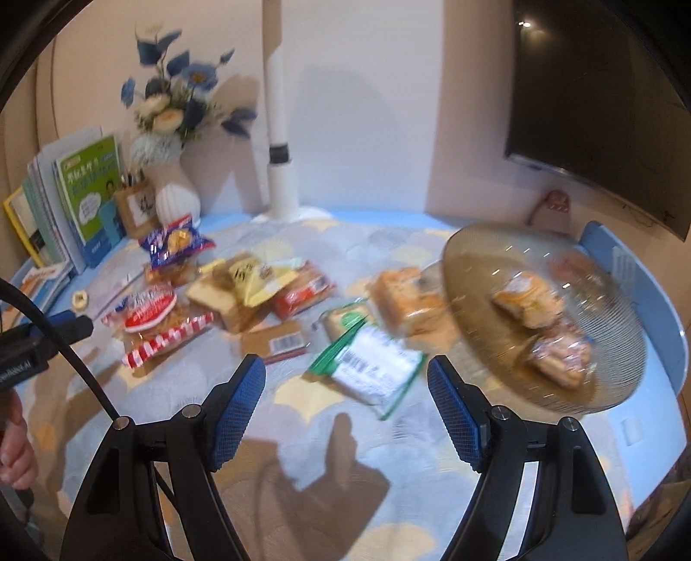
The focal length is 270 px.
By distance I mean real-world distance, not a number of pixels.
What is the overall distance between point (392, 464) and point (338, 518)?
5.8 cm

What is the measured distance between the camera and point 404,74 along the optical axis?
317 mm

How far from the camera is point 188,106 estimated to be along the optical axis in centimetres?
30.2

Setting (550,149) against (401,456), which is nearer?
(401,456)

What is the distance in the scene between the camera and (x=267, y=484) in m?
0.156

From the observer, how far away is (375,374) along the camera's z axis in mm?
207

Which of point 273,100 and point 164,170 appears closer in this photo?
point 273,100

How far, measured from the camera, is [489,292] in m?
0.286

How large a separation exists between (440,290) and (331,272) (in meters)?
0.136

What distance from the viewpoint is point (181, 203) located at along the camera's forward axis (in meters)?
0.414

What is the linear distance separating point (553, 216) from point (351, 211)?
0.427m

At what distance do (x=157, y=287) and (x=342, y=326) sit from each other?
0.685ft

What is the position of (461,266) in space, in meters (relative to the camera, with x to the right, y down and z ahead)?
(0.131, -0.026, 0.272)

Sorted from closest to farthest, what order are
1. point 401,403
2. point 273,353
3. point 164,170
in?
point 401,403 < point 273,353 < point 164,170

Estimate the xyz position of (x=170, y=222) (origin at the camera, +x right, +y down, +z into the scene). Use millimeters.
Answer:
(-326, -128, 421)

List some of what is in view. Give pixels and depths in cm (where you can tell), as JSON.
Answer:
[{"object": "white lamp post", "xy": [281, 164], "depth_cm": 37.6}, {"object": "glass plate", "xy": [475, 268]}, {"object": "blue patterned cloth", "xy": [302, 432], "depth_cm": 19.0}, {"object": "blue packet", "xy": [177, 242], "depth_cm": 28.8}, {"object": "yellow packet", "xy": [255, 276], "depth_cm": 23.6}, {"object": "green-edged white packet", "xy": [372, 367], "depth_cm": 20.9}]

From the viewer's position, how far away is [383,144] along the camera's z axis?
0.405 metres

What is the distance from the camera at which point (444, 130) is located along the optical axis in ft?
1.225
